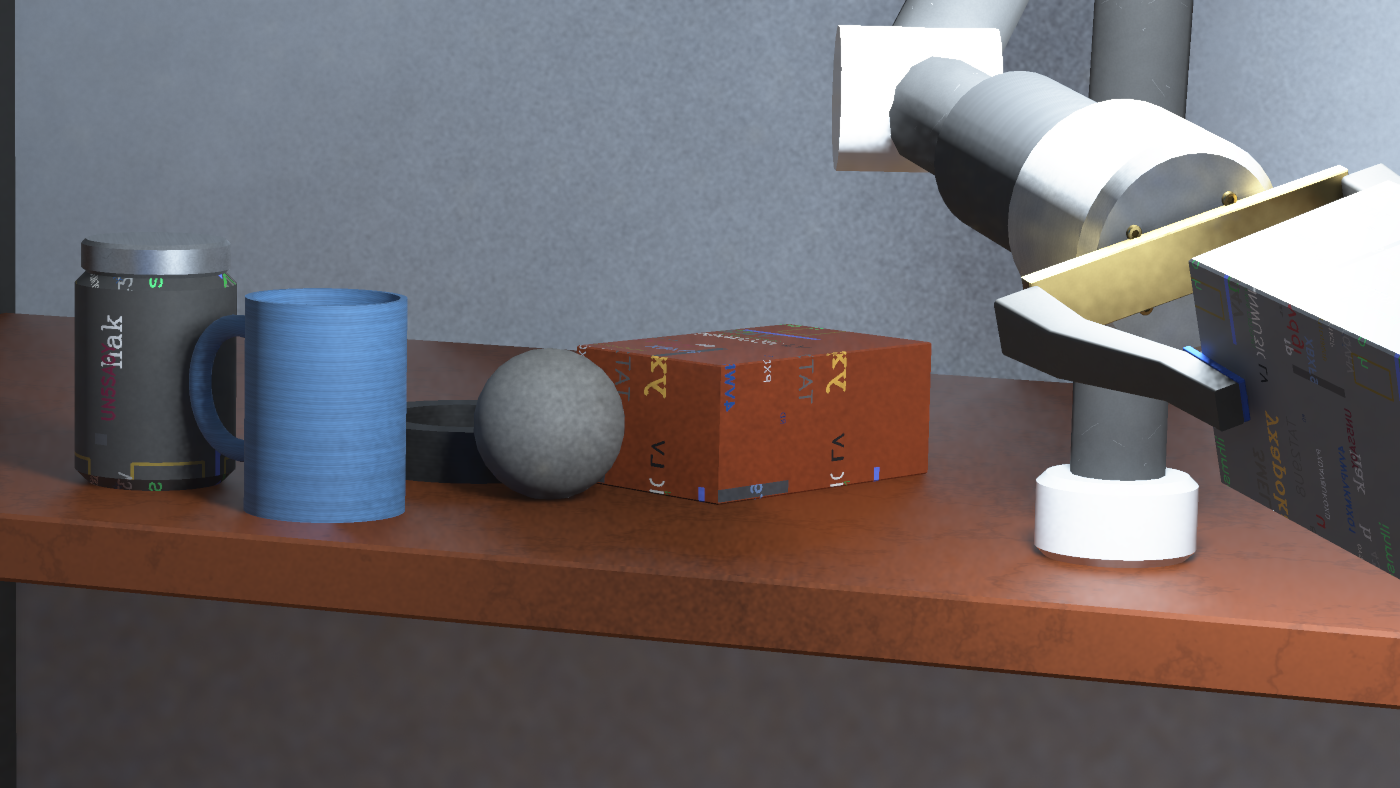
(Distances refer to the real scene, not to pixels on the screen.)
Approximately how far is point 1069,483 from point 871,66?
1.029 feet

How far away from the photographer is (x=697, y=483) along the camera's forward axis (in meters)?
1.729

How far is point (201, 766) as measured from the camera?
7.916 feet

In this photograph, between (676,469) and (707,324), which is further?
(707,324)

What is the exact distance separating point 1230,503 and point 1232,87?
0.447 metres

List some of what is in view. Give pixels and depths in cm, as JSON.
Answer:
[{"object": "ball", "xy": [549, 423], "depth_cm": 169.1}, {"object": "mug", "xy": [314, 403], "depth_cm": 164.5}]

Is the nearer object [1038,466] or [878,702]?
[1038,466]

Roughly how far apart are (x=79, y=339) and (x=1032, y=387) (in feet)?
2.063

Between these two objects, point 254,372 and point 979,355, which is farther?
point 979,355

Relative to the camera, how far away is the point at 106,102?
2.379 meters

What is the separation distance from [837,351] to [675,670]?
0.561 metres

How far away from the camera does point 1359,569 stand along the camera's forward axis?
159.5 cm

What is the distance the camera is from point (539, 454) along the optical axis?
1694 millimetres

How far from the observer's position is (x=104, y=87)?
237.9cm

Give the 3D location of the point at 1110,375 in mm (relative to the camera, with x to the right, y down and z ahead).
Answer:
(120, -5, 1123)

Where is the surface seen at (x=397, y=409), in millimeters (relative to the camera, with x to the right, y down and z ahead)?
(-132, 7, 1667)

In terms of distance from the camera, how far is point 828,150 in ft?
7.306

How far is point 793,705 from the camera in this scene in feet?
7.464
